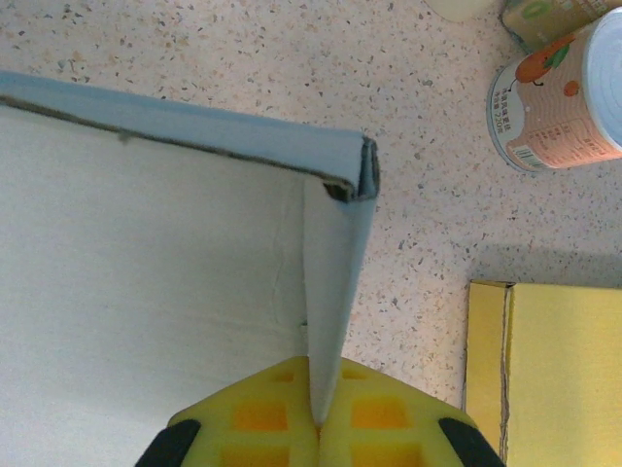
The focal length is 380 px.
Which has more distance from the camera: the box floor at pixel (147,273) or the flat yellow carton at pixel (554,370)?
The flat yellow carton.
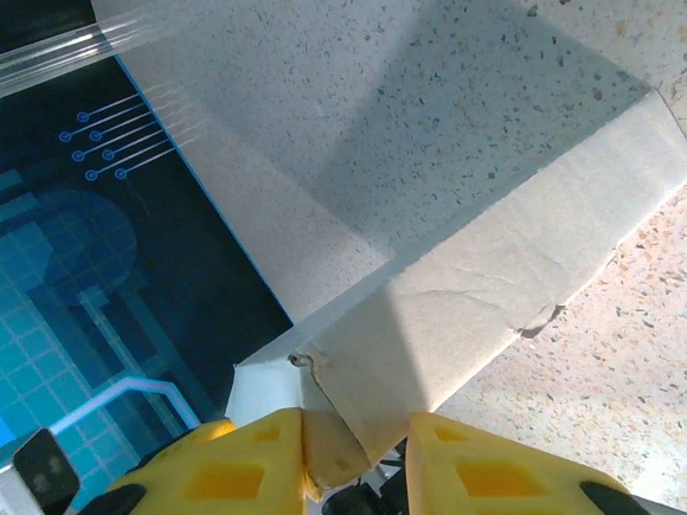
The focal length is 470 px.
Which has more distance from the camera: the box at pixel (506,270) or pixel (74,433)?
Pixel (74,433).
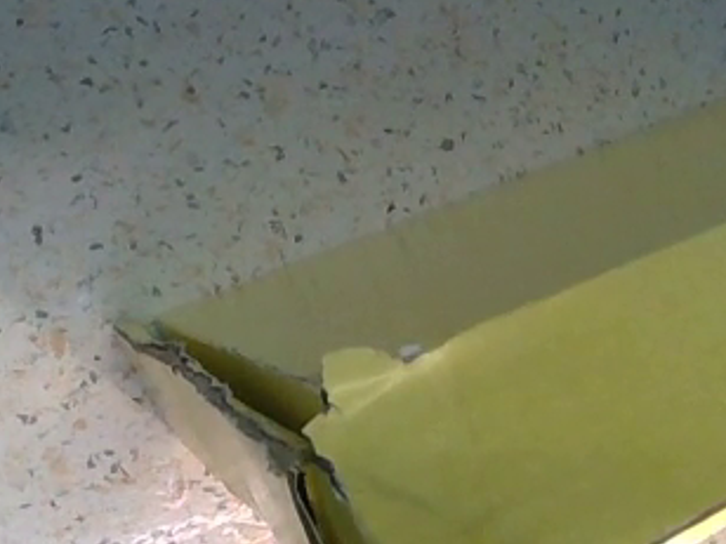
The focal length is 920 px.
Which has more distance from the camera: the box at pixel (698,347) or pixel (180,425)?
Pixel (180,425).
